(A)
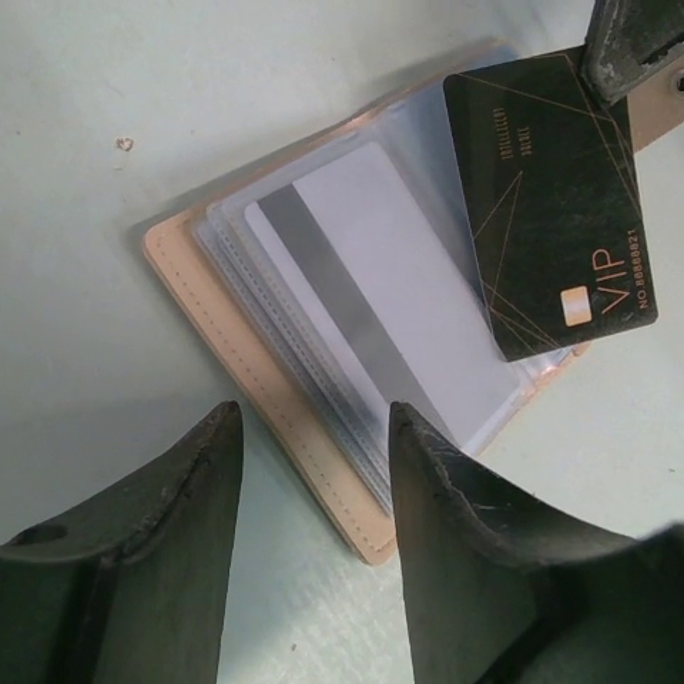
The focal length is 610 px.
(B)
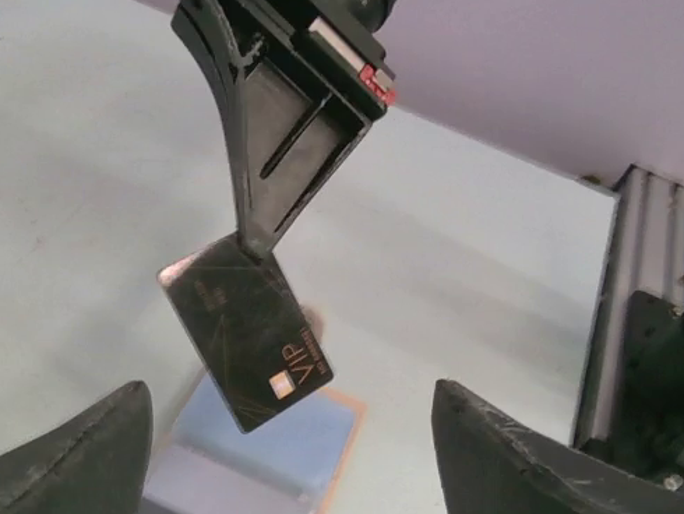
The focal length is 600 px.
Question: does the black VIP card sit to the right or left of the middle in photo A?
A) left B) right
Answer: B

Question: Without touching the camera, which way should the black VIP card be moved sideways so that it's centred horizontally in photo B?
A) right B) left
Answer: A

